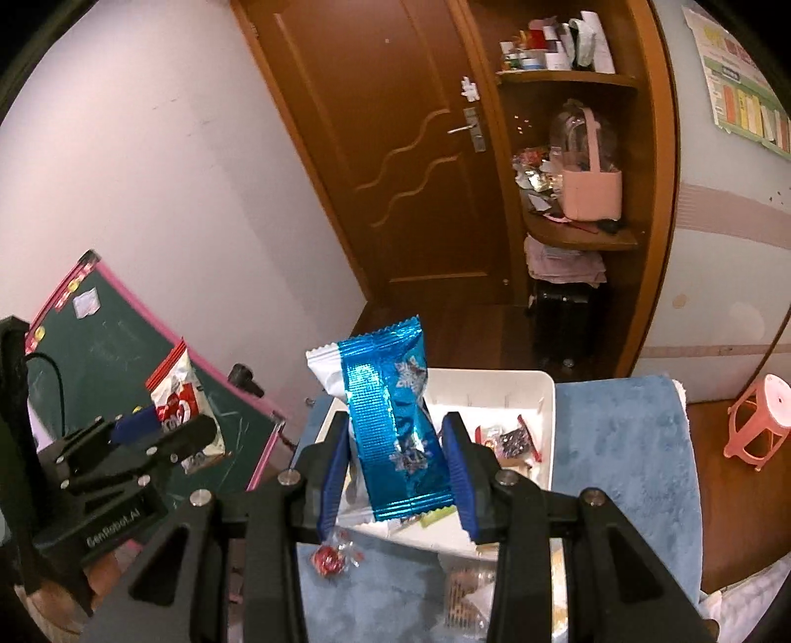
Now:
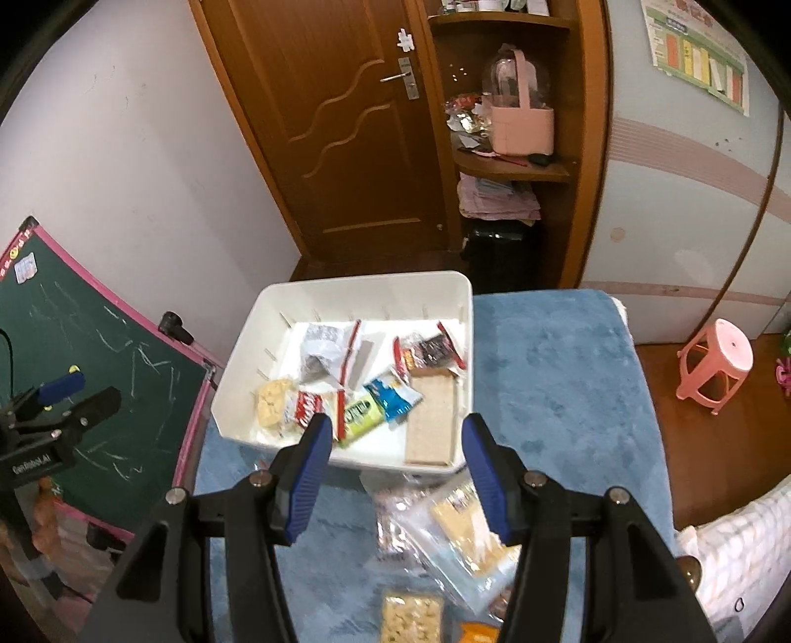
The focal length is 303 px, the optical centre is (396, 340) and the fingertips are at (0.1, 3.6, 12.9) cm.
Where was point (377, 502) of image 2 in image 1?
[453, 580]
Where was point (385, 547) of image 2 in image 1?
[454, 615]
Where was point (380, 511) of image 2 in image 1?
[455, 588]
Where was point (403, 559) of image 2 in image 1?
[468, 626]
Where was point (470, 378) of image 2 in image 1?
[547, 471]
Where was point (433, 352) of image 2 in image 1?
[513, 445]
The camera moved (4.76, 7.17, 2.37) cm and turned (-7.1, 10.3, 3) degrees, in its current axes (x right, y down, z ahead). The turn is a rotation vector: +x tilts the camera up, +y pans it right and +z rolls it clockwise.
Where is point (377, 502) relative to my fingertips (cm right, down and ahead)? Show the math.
Match in image 1: (453, 580)
Lens distortion: too large to triangulate
Depth ≈ 28.1 cm
Right of the camera ≈ -1.9 cm
Down from the camera ≈ 16.8 cm
From the fingertips = (right, down, depth) − fingertips = (-1.9, 16.8, 28.1) − (0.1, 3.6, 12.9) = (-2.0, 13.2, 15.2) cm
If I closed now, would that point be between the fingertips? no
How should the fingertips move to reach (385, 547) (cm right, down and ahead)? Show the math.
Match in image 1: (454, 615)
Lens distortion: too large to triangulate
Depth ≈ 25.2 cm
Right of the camera ≈ -1.1 cm
Down from the camera ≈ 20.8 cm
From the fingertips = (right, down, depth) − fingertips = (-1.1, 20.8, 25.2) − (0.1, 3.6, 12.9) = (-1.2, 17.2, 12.3) cm
If I closed now, would that point be between the fingertips? no
